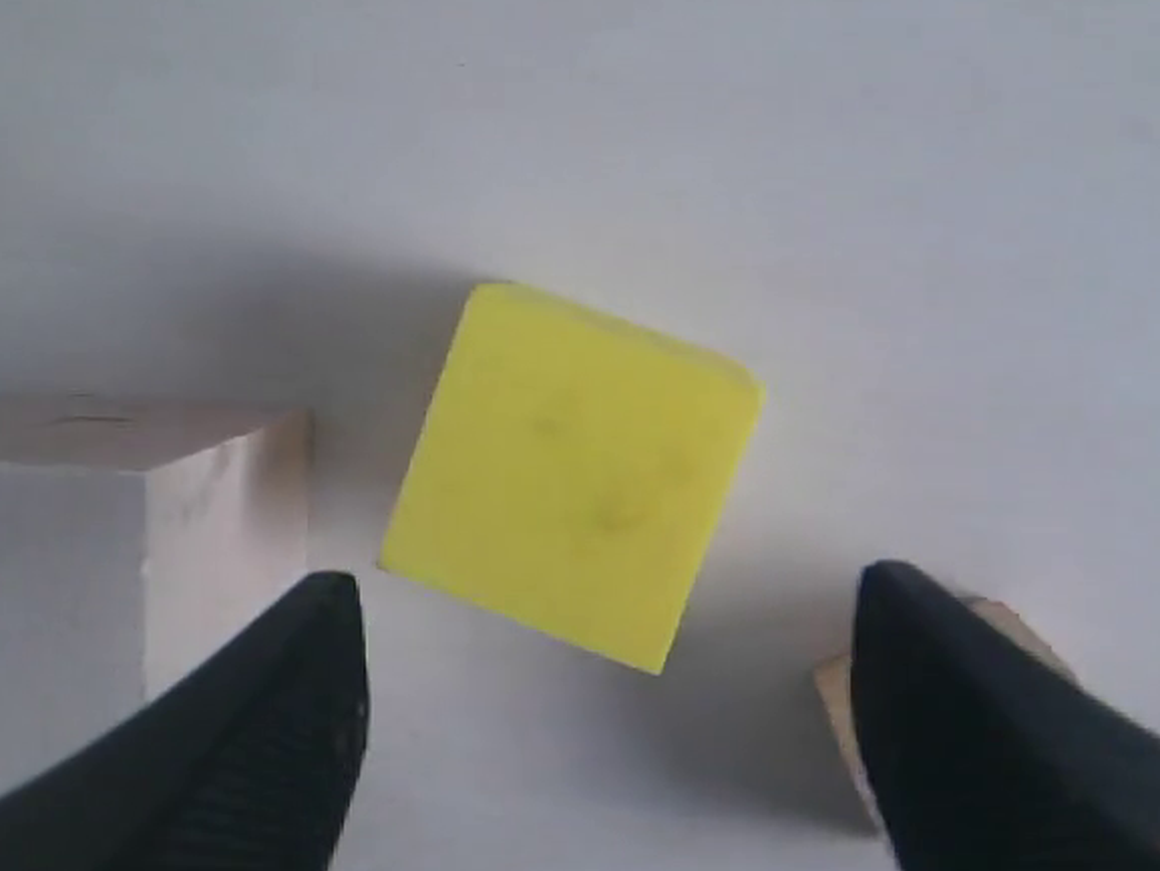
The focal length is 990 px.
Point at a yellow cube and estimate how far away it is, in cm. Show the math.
Pixel: (582, 445)
Endpoints: (426, 416), (712, 524)
Size in the image = √((712 − 426)² + (524 − 416)²) = 306 px
Physical size ≈ 5.9 cm
Depth = focal length × physical size ÷ size in the image = 990 × 5.9 ÷ 306 = 19.1 cm
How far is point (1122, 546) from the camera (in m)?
0.24
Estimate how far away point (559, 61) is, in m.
0.24
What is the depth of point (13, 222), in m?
0.26
